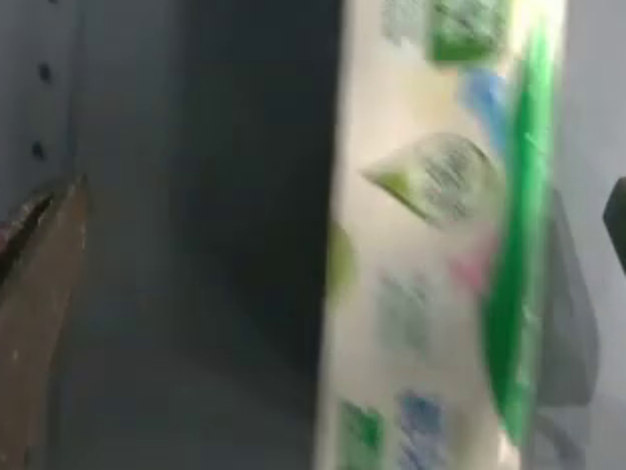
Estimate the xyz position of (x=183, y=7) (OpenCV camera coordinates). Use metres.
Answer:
(-0.038, -0.067, 0.192)

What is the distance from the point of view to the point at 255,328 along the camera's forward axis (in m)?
0.188

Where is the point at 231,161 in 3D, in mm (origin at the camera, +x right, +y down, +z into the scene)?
(-23, -21, 188)

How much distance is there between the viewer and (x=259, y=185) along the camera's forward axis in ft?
0.609

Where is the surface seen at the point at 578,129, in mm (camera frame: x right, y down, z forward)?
(63, -25, 155)

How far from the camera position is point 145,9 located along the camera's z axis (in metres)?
0.195

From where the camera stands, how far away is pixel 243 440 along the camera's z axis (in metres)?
0.190

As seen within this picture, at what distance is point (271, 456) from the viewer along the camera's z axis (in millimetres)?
188

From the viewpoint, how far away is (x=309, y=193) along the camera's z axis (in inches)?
7.22

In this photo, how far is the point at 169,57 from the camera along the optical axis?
0.193 m

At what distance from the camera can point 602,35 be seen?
15.4 centimetres

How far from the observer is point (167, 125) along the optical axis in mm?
193

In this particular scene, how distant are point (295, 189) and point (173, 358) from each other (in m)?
0.063

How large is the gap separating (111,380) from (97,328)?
0.66 inches
